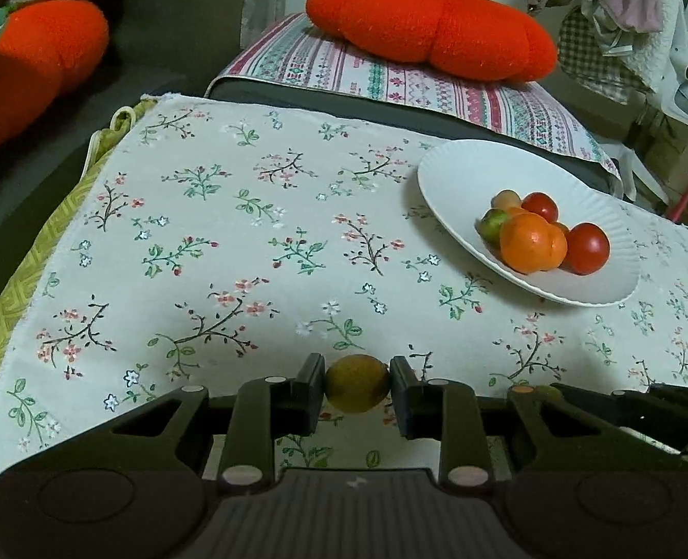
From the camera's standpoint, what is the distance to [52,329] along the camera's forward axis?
0.596 feet

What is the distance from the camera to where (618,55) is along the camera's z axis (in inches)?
29.35

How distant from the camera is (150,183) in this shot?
27.5 cm

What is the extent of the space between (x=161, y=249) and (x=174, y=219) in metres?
0.031

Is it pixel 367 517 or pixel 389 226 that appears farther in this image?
pixel 389 226

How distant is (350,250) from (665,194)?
63.47 inches

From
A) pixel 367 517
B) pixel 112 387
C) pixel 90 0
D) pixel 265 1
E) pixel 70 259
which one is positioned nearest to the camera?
pixel 367 517

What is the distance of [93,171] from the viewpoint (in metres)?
0.264

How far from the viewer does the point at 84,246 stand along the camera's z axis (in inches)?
8.81

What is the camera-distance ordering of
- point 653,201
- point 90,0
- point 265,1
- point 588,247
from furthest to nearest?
point 265,1 → point 653,201 → point 90,0 → point 588,247

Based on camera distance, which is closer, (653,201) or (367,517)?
(367,517)

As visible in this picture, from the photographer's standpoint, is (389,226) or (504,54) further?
(504,54)

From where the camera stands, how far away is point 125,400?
17.0 centimetres

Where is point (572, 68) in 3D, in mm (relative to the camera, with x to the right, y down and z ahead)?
(778, -724, 995)

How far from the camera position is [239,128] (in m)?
0.333

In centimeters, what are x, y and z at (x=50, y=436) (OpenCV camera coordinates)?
(-15.4, 8.2, 14.3)

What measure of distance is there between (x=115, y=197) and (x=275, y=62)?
24.9 cm

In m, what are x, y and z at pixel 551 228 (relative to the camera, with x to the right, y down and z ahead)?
(0.156, -0.038, 0.258)

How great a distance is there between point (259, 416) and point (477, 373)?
0.170 metres

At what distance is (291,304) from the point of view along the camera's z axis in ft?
0.764

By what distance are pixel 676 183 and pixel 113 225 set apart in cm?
226.4

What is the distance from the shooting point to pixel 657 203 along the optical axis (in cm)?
117.9

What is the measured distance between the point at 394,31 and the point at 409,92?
0.255ft
